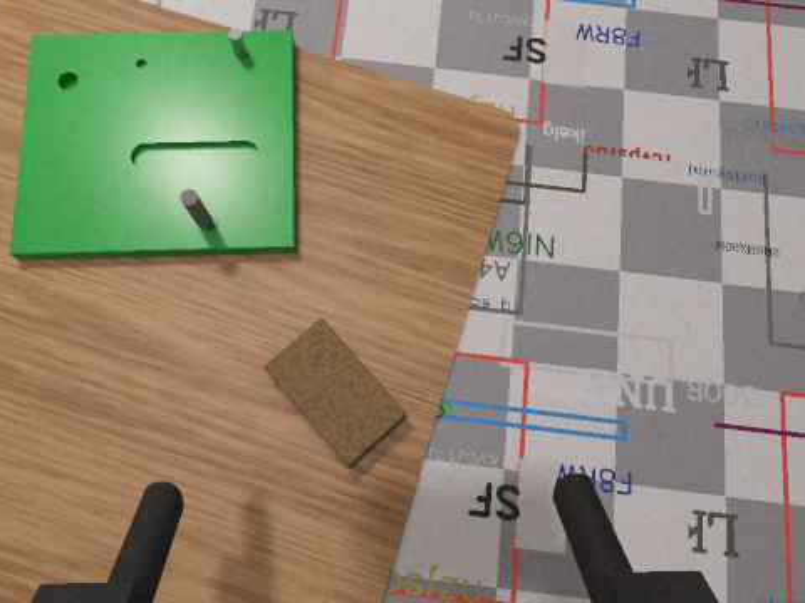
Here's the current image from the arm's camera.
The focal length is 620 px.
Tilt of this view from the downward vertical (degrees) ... 14
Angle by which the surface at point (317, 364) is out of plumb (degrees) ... 90
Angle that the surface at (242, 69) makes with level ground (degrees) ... 0
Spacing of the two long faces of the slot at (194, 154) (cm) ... 1.2
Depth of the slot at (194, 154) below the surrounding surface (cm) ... 0.4
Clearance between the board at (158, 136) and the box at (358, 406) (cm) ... 3.3
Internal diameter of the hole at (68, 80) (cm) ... 0.9
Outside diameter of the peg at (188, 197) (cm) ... 0.7
